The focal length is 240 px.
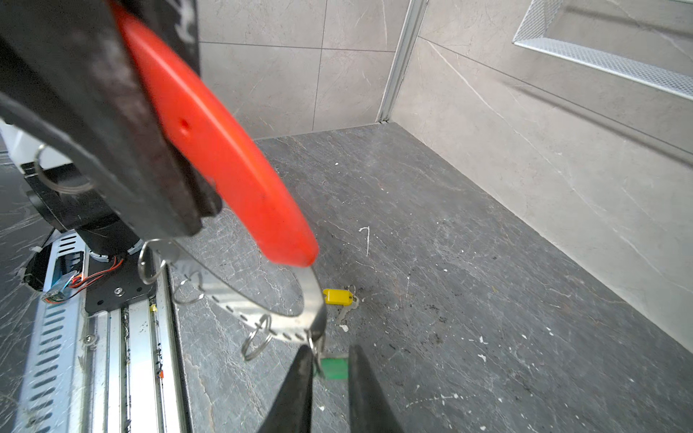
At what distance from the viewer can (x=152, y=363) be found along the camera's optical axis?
278 mm

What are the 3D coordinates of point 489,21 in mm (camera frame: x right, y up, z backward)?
(375, 432, -572)

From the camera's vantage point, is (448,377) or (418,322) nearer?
(448,377)

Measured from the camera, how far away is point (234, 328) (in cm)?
31.5

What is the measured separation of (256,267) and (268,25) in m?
0.52

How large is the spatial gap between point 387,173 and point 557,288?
398mm

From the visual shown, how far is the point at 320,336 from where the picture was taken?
0.332 feet

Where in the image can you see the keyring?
(337, 297)

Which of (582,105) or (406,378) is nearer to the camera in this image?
(406,378)

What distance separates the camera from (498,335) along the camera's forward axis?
0.37 metres

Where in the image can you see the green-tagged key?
(335, 368)

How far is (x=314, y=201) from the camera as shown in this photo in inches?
19.74

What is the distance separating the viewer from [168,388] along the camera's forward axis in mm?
267

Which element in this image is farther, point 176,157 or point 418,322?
point 418,322

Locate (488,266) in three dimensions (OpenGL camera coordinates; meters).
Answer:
(0.298, -0.089, -0.458)

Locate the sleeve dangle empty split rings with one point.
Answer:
(256,341)

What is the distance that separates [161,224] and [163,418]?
291 millimetres

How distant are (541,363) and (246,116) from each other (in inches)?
30.18

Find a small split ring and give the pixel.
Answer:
[312,344]

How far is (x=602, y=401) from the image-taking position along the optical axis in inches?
12.99

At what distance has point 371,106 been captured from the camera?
0.86m
